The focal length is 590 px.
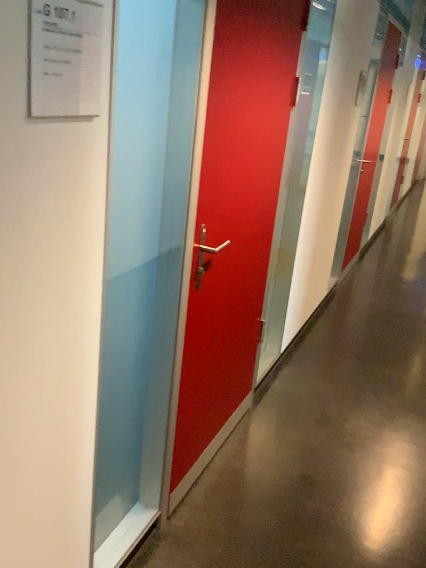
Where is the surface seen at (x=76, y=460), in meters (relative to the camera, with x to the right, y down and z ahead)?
(-0.35, 0.45, 1.50)

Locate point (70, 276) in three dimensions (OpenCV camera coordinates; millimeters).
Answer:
(-311, -16, 1290)

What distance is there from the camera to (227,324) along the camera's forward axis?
97.8 inches

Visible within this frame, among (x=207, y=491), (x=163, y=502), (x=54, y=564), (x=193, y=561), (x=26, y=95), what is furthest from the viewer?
(x=207, y=491)

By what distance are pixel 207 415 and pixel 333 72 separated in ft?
6.60

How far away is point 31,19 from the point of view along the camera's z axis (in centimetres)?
99

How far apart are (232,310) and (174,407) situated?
1.98 feet

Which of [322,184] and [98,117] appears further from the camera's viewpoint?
[322,184]

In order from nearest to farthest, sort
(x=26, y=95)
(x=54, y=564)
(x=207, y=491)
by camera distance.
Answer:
(x=26, y=95)
(x=54, y=564)
(x=207, y=491)

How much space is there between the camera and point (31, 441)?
4.24ft

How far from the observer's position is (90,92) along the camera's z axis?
118 cm

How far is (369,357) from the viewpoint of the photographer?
12.5 ft

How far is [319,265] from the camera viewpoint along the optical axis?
4.16 meters

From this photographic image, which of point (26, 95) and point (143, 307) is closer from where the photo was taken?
point (26, 95)

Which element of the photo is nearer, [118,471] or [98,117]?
[98,117]

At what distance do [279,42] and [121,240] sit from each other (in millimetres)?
1133

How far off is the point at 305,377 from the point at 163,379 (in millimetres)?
1652

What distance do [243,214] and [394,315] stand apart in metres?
2.64

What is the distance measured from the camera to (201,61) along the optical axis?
168cm

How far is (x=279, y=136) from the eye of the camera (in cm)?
244

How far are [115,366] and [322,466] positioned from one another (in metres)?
1.26

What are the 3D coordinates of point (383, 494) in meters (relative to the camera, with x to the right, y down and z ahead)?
(0.72, 0.88, 2.51)

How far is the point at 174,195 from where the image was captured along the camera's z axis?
1.82m
